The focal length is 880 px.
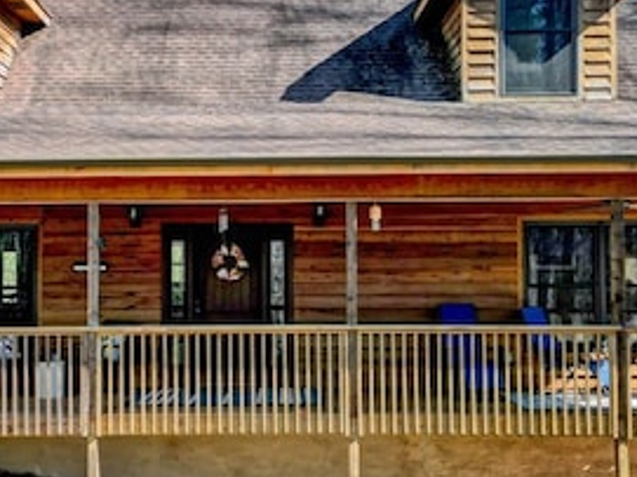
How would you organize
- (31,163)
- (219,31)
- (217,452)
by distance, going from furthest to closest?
(219,31) → (217,452) → (31,163)

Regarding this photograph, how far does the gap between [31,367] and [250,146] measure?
405cm

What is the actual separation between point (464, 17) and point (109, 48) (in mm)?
4847

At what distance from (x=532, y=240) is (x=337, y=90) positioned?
3.16 m

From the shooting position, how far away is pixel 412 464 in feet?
34.9

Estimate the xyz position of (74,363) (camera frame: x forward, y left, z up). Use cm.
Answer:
(1014, 289, -147)

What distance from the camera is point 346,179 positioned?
29.7 ft

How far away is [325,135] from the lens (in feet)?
31.8

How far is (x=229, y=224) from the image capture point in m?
11.3

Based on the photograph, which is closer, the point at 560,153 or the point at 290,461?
the point at 560,153

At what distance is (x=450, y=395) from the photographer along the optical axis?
29.7ft

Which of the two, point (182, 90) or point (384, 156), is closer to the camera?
point (384, 156)

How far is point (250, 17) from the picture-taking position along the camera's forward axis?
12.8 m

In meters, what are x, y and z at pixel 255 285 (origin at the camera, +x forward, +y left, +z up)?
(11.49, 0.85, -0.61)

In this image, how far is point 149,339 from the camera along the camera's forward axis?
373 inches

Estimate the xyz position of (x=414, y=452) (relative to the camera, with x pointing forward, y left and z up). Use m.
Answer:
(10.61, -1.11, -2.54)

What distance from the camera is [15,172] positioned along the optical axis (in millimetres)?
8504

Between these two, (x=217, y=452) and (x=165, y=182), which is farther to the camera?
(x=217, y=452)

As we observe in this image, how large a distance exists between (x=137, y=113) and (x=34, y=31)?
288 cm

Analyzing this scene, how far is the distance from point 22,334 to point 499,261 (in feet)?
19.7

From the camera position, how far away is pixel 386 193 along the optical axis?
9.11m

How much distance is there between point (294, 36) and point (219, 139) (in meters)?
3.72

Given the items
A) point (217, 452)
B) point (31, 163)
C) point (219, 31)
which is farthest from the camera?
point (219, 31)
